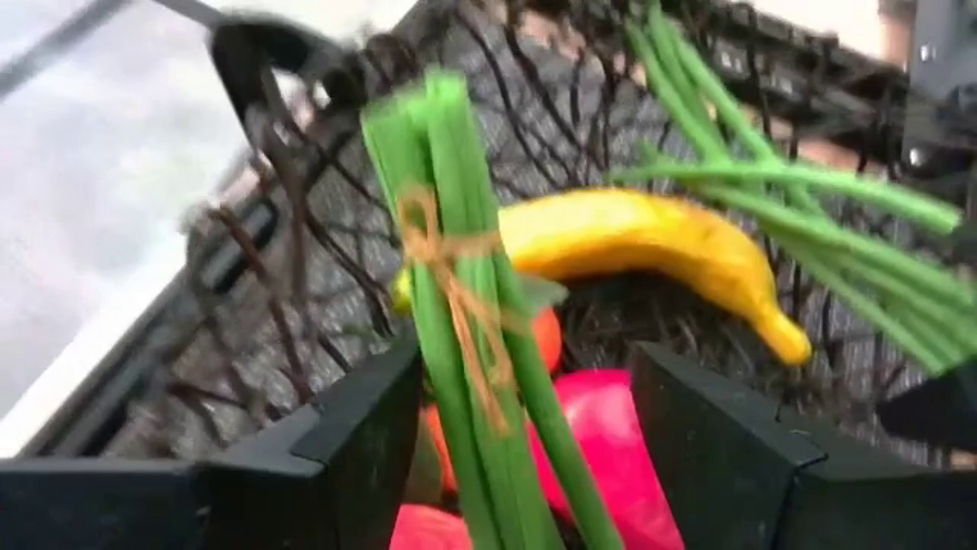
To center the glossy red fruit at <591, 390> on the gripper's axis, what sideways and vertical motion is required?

The sideways and vertical offset from the gripper's axis to the glossy red fruit at <591, 390> is 24 millimeters right and 39 millimeters down.

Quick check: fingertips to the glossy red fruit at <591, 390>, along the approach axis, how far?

The approach depth from the fingertips to the glossy red fruit at <591, 390> is about 50 millimeters.

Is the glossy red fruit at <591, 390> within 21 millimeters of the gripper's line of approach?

no

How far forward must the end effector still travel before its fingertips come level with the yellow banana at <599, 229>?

Counting only the direction the gripper points, the yellow banana at <599, 229> is ahead of the jaw tips by 106 millimeters.

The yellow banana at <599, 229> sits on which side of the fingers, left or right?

The lateral correction needed for the yellow banana at <599, 229> is to the right.

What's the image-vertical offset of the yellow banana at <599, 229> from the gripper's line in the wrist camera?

In the gripper's frame, the yellow banana at <599, 229>'s up/down displacement from the approach line is 4 millimeters up.

